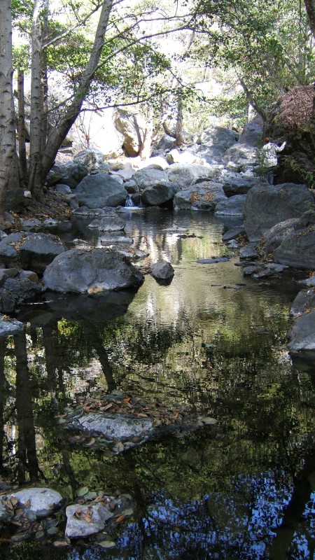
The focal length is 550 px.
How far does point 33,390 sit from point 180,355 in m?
1.62

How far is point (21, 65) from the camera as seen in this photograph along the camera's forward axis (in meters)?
22.4

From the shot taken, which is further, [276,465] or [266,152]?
[266,152]

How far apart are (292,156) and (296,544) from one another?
14152mm

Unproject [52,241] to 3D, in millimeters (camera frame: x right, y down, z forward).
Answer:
(-1865, -692, 9727)

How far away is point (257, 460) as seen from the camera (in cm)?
381

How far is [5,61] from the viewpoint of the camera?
11.3m

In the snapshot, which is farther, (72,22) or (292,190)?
(72,22)

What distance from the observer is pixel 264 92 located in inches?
493

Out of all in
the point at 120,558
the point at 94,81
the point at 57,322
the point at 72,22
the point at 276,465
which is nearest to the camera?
the point at 120,558

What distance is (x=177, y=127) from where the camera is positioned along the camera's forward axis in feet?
125

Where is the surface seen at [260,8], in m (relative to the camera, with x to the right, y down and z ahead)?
(2.22, -5.89, 11.82)

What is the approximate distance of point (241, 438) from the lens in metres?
4.09

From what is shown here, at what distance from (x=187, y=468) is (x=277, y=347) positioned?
8.59 ft

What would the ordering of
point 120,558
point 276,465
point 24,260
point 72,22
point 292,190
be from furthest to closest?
point 72,22, point 292,190, point 24,260, point 276,465, point 120,558

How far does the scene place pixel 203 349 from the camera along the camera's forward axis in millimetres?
6000

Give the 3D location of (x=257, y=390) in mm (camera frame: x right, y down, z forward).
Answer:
(900, 1001, 4922)

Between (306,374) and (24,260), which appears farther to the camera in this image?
(24,260)

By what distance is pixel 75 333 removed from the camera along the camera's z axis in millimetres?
6727

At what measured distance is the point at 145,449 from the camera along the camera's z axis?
399 cm

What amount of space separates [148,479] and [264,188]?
10.2m

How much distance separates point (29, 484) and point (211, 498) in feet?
3.89

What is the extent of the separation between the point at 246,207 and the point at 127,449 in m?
9.72
